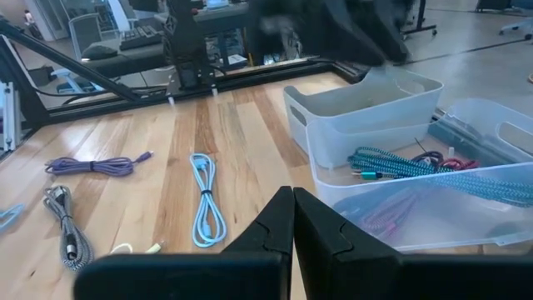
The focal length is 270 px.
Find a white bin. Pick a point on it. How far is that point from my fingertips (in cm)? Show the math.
Where the fingertips would meet: at (294, 197), depth ≈ 10.9 cm
White bin: at (346, 104), depth ≈ 46.7 cm
Forward = object depth - fingertip depth = 46.7 - 10.9 = 35.8 cm
Right of the fingertips ≈ 12.4 cm
Down from the fingertips ≈ -9.8 cm
Straight-line distance = sqrt(forward^2 + right^2 + down^2) = sqrt(35.8^2 + 12.4^2 + (-9.8)^2) = 39.1 cm
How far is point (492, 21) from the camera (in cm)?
415.4
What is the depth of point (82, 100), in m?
0.711
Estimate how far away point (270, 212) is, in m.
0.082
